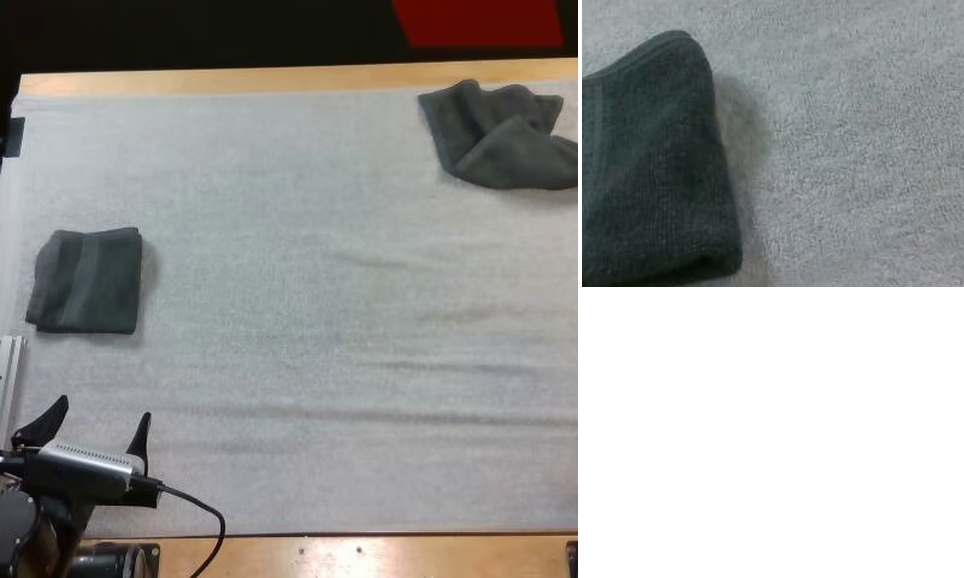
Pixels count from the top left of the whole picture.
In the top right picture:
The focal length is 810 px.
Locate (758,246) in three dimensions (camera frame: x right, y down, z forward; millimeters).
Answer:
(-7, 47, 375)

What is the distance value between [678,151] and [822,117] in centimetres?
8.0

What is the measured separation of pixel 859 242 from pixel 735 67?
0.490ft

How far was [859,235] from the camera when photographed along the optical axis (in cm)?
36.4

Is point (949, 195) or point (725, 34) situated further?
point (725, 34)

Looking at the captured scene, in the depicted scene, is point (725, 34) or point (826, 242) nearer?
point (826, 242)

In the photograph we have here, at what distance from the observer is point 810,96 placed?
17.10 inches

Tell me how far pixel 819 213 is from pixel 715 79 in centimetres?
12.2

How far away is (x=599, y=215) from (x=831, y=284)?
0.106 metres

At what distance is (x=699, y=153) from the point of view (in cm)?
39.3

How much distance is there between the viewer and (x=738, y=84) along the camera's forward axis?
45.6cm

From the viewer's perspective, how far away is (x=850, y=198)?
380 mm

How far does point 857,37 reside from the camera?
457mm

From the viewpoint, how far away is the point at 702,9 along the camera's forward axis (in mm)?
512

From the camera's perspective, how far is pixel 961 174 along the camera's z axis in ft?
1.222

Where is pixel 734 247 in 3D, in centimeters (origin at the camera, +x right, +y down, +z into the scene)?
(-1.7, 4.7, 37.1)
